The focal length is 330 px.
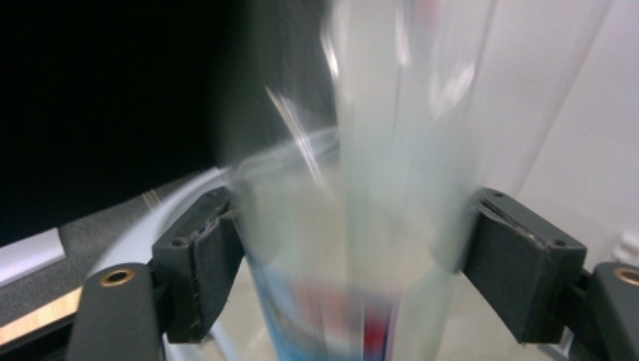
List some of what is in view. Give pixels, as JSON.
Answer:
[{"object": "blurred bottle", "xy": [362, 187]}]

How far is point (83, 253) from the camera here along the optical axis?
133.3cm

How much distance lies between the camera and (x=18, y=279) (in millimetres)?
1255

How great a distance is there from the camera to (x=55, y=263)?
1299 millimetres

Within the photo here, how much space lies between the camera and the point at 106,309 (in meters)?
0.055

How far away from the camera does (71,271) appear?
1302 millimetres
